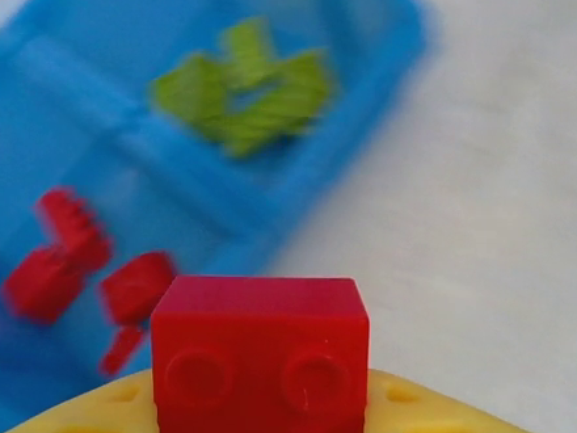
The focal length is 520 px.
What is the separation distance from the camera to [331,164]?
285 mm

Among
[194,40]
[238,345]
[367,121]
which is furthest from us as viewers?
[194,40]

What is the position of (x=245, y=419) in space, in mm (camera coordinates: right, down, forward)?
(-6, 27, 69)

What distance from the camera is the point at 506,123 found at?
30.6 centimetres

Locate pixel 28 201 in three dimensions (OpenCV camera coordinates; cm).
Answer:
(-21.1, -1.2, 40.4)

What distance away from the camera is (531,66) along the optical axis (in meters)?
0.317

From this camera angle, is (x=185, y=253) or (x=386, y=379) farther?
(x=185, y=253)

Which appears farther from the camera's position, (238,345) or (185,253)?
(185,253)

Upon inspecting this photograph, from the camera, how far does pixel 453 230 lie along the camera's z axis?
0.291 meters

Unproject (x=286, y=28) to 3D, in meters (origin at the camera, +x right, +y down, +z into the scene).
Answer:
(-0.002, -0.142, 0.385)

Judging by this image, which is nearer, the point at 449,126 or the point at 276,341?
the point at 276,341

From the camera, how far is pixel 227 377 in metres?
0.067

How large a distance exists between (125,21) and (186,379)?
0.385 m

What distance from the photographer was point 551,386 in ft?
0.801

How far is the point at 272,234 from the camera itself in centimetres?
27.3

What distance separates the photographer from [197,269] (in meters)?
0.335

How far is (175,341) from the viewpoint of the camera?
0.069 m

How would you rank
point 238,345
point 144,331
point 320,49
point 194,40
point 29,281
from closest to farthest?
point 238,345, point 144,331, point 29,281, point 320,49, point 194,40

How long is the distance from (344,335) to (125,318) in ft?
0.901

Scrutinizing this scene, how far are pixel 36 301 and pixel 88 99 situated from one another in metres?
0.148

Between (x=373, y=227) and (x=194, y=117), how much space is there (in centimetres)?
14.7

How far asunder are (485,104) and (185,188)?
19.1 cm
